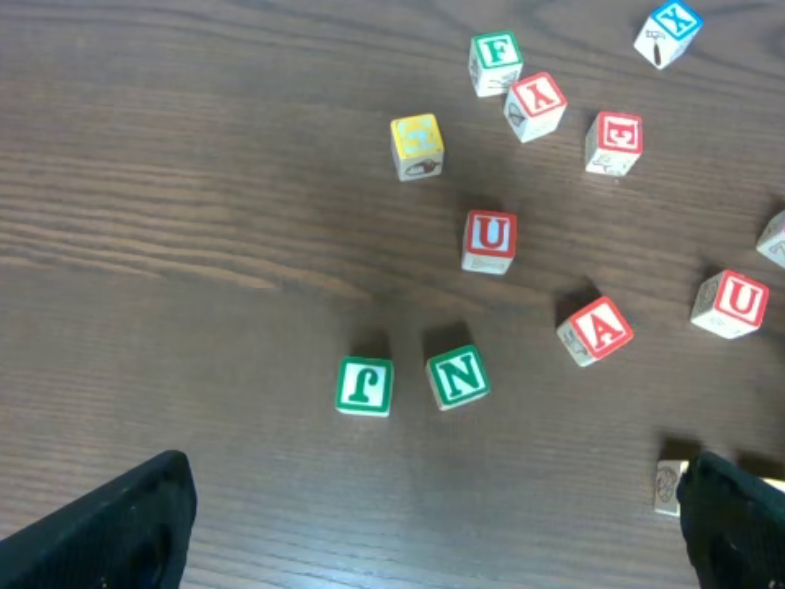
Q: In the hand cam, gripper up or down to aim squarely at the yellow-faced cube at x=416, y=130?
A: Move up in the image.
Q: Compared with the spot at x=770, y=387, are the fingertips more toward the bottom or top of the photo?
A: The fingertips are closer to the bottom edge than the spot at x=770, y=387.
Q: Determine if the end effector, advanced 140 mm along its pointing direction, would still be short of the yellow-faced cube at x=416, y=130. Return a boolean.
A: true
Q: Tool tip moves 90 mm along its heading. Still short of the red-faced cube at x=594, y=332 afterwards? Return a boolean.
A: true
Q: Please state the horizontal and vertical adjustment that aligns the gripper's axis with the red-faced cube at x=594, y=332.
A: It's 97 mm to the right and 87 mm down.
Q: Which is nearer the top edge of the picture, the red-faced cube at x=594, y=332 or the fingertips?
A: The red-faced cube at x=594, y=332 is closer to the top edge than the fingertips.
